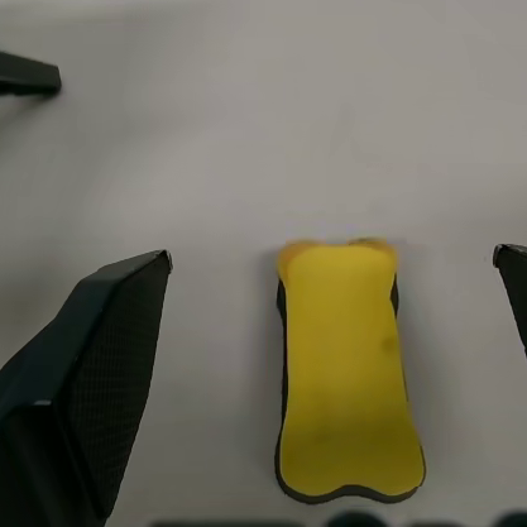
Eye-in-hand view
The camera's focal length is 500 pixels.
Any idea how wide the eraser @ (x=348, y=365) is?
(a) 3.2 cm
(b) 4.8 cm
(a) 3.2 cm
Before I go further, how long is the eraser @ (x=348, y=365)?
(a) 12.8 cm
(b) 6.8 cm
(b) 6.8 cm
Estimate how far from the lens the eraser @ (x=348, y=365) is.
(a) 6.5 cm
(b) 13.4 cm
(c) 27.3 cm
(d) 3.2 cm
(b) 13.4 cm
